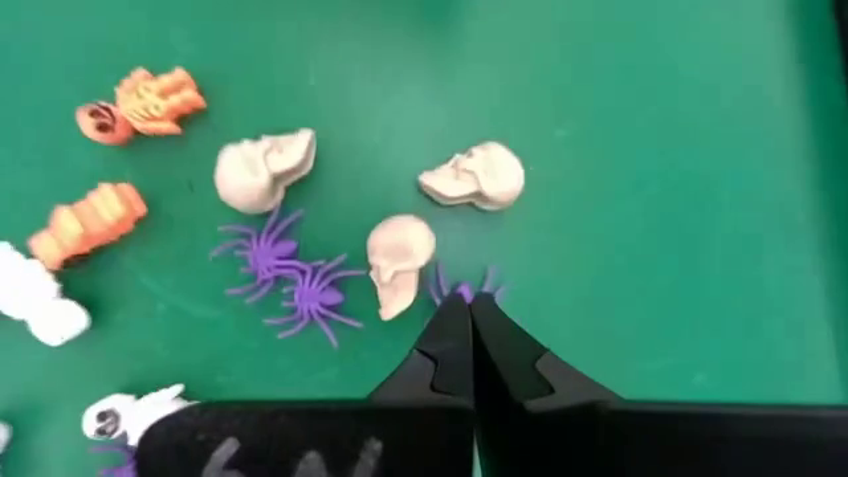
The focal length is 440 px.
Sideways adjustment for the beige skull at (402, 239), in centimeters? My estimate is 2.0cm left.
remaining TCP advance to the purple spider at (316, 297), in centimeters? It's 3.8cm.
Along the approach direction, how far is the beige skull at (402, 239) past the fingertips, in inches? 1.7in forward.
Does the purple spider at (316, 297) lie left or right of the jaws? Left, judging by the image.
